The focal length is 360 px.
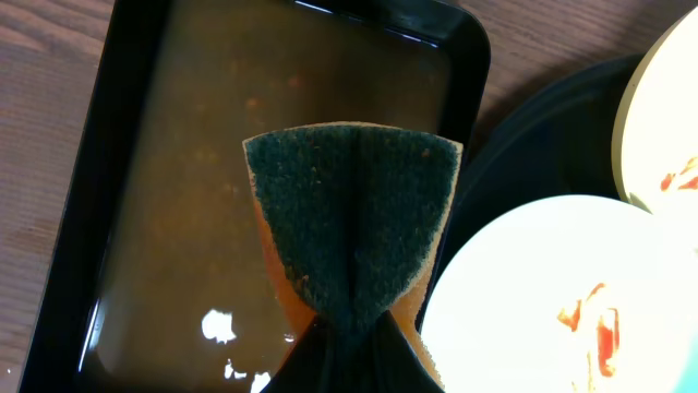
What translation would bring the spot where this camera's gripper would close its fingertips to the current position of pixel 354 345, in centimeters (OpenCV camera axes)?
(0.2, -0.1, -1.8)

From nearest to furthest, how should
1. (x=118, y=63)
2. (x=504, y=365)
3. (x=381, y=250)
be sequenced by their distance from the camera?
1. (x=381, y=250)
2. (x=118, y=63)
3. (x=504, y=365)

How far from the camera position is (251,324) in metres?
0.218

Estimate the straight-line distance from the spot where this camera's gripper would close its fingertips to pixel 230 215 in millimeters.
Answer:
140

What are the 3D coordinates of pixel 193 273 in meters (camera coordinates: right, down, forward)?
(-0.095, 0.046, 0.212)

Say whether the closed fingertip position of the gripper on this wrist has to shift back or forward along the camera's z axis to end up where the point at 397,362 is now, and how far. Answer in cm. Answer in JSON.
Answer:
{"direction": "back", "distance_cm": 3.2}

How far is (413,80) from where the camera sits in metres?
0.225

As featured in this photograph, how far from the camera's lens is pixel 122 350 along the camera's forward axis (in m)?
0.208

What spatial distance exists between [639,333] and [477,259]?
0.144 m

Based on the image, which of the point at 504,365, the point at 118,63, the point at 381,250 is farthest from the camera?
the point at 504,365

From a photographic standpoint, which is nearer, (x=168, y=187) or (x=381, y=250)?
(x=381, y=250)

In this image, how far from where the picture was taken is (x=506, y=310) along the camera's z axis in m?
0.225

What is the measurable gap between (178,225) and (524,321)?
0.742 ft

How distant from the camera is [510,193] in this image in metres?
0.236

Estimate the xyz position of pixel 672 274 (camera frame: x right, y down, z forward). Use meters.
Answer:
(0.217, 0.052, 0.237)

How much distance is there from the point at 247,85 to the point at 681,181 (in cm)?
29.7

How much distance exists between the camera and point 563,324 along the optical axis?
23.7cm

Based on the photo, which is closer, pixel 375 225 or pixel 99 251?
pixel 375 225

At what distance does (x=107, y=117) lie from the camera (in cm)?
19.0

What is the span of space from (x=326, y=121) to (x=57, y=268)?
0.531 feet

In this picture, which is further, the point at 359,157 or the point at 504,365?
the point at 504,365

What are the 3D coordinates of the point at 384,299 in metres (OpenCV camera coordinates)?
(0.007, 0.023, 0.080)

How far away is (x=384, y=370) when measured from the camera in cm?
6.1

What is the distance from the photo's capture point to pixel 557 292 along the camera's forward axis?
0.233 meters

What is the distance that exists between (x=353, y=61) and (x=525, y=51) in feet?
0.385

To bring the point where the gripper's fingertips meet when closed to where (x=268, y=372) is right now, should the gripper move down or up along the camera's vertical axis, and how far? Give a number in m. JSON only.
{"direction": "down", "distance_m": 0.076}

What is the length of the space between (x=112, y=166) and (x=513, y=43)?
0.854 ft
